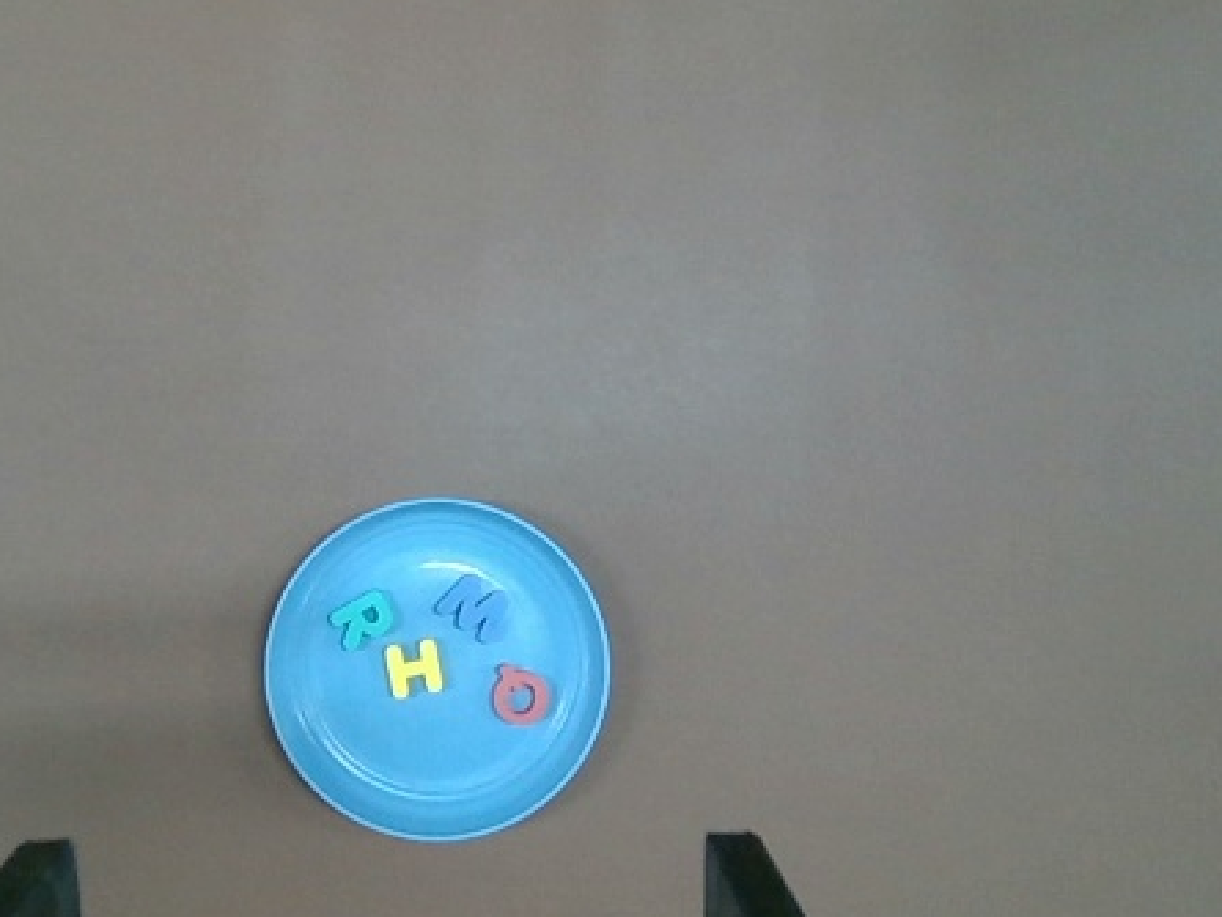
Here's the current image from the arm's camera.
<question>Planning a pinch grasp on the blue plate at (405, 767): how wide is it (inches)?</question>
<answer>around 7.9 in</answer>
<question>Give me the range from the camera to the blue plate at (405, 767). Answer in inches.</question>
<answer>around 24.8 in</answer>
